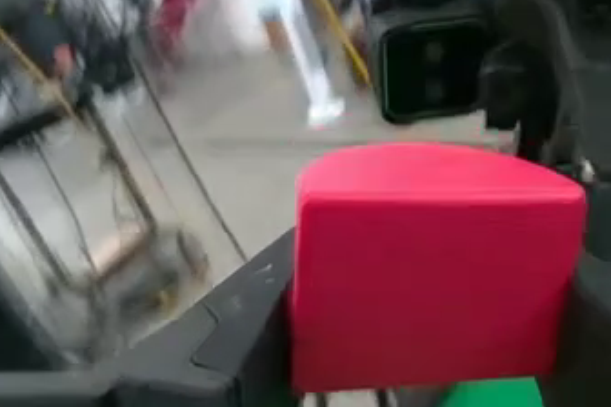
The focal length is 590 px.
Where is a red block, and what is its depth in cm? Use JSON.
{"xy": [439, 226], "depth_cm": 7.8}
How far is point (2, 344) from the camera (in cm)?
192.8
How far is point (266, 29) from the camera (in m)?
4.883
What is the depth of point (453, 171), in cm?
9.0
